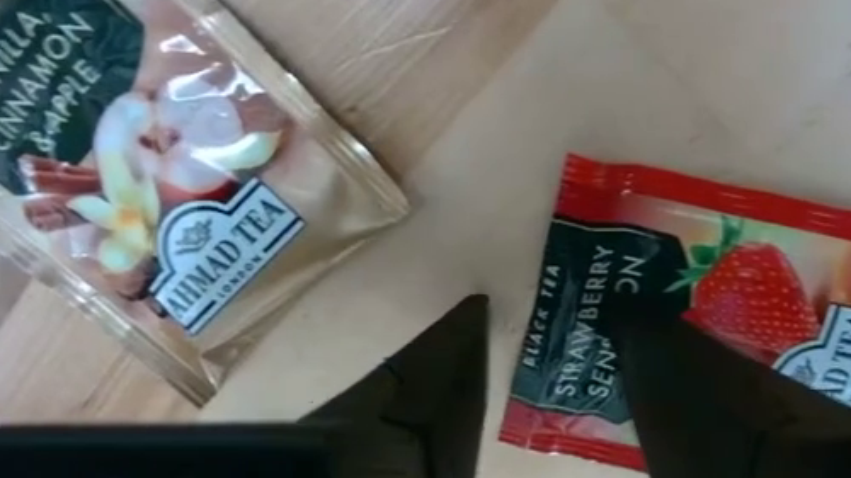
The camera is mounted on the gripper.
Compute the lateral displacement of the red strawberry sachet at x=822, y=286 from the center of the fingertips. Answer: Right: 1.8 in.
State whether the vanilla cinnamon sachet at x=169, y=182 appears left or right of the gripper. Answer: Left.
